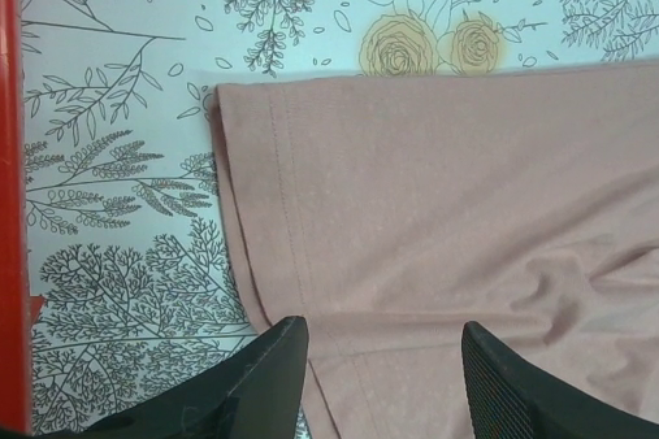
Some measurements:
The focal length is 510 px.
> how far left-right is the pink cloth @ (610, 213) relative to the hand
right 13.5 centimeters
> Forward gap along the approach axis between gripper tips and the pink cloth?
~13.8 centimeters
